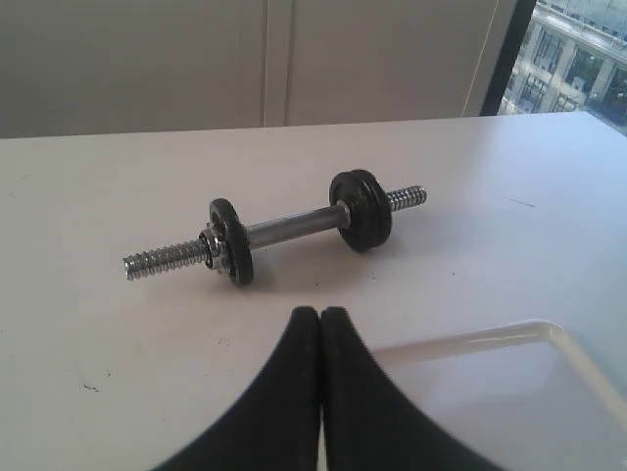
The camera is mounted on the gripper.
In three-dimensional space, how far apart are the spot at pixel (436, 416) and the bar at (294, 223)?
22.9 centimetres
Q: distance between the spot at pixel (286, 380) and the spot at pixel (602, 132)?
112.1 centimetres
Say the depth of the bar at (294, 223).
51.5 centimetres
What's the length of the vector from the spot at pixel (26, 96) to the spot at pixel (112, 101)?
16.3 centimetres
